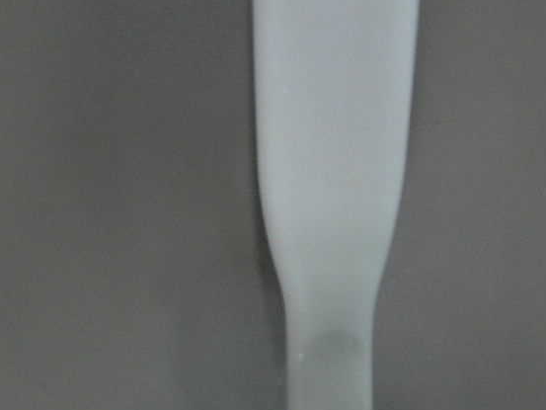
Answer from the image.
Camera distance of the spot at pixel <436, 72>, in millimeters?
It's roughly 180 mm from the lens.
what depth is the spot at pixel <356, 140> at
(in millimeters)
168 mm or so.
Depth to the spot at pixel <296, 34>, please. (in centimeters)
16.3 cm or so.
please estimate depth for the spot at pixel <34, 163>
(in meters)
Roughly 0.190 m from the viewpoint.
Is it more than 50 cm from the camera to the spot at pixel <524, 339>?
no
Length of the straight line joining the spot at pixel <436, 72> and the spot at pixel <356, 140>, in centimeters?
Close to 4.7 cm.
